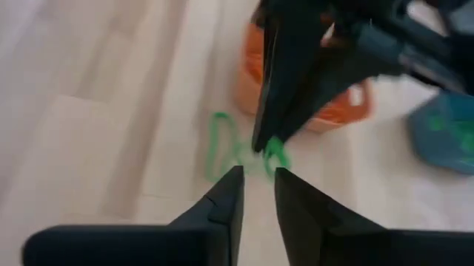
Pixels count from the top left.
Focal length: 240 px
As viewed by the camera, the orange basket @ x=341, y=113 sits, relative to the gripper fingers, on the right.
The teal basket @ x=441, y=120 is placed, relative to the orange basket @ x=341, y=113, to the right in this shot.
